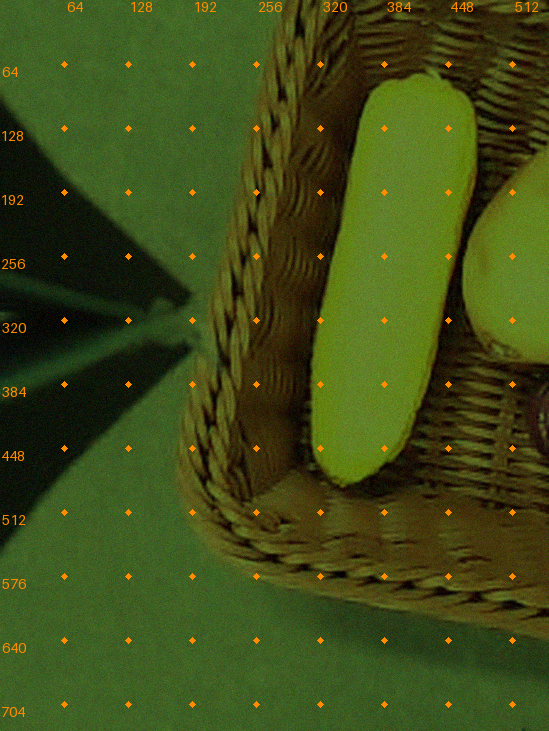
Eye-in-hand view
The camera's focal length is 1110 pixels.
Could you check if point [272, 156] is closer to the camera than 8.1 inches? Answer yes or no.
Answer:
No
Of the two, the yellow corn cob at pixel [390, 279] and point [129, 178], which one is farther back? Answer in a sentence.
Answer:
Of the yellow corn cob at pixel [390, 279] and point [129, 178], the one with the larger depth is point [129, 178].
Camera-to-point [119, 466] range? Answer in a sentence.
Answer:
Point [119, 466] sits 15.0 inches from the camera.
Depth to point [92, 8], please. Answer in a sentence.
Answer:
From the lens, point [92, 8] is about 15.5 inches away.
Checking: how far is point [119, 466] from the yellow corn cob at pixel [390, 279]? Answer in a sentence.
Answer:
Point [119, 466] and the yellow corn cob at pixel [390, 279] are 4.5 inches apart.
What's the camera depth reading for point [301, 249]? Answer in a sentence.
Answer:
The camera depth at point [301, 249] is 13.7 inches.
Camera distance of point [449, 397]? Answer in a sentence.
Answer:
The camera depth at point [449, 397] is 14.8 inches.
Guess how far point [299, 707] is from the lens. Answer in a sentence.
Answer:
From the lens, point [299, 707] is about 14.8 inches away.
